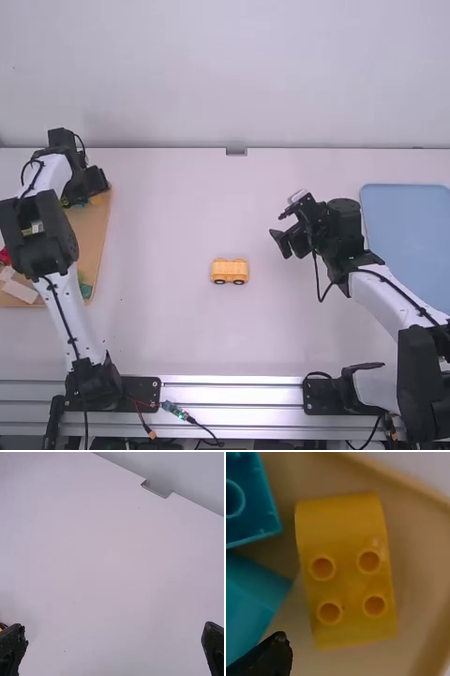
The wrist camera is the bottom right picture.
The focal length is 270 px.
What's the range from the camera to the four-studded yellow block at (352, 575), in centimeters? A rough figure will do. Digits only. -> 10
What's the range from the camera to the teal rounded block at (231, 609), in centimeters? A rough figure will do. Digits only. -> 9
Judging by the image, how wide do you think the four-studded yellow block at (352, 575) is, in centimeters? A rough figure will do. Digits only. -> 3
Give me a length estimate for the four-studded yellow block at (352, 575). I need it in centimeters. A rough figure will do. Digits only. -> 6
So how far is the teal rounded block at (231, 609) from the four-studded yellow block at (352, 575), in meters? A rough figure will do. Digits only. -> 0.04
